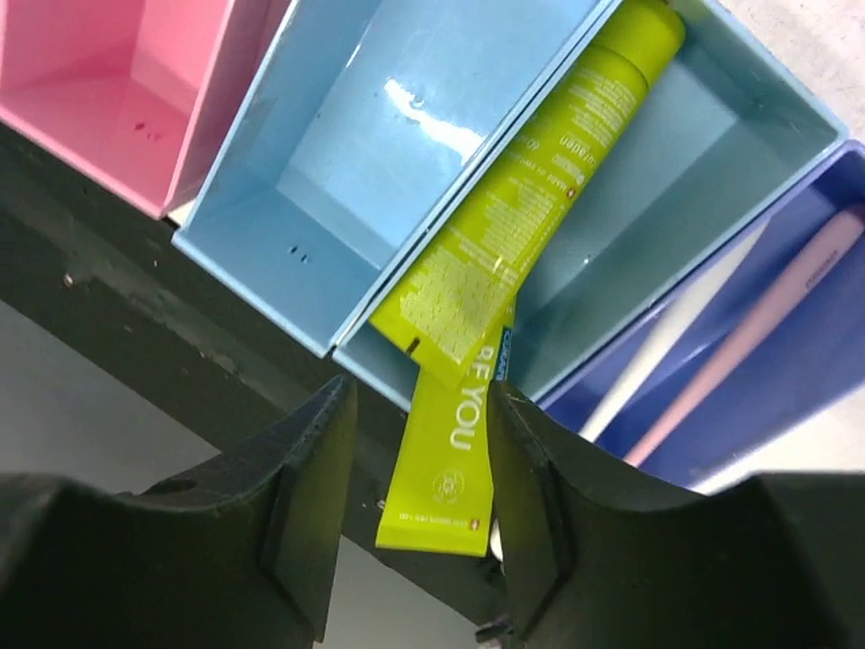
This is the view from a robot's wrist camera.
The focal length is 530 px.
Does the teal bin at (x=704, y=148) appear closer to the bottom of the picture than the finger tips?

No.

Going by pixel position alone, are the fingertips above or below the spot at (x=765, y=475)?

Above.

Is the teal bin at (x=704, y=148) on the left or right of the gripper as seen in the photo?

Right.

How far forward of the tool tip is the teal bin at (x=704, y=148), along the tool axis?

10.9 cm.

